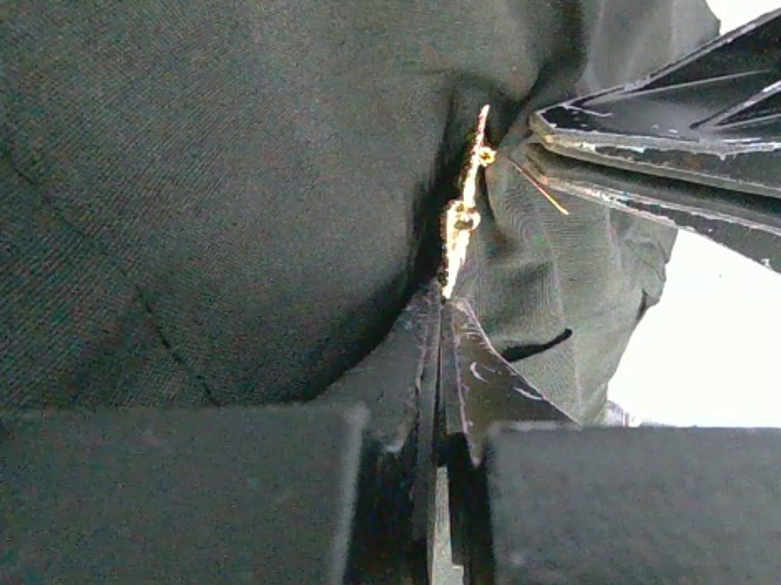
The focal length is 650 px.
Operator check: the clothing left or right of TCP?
Left
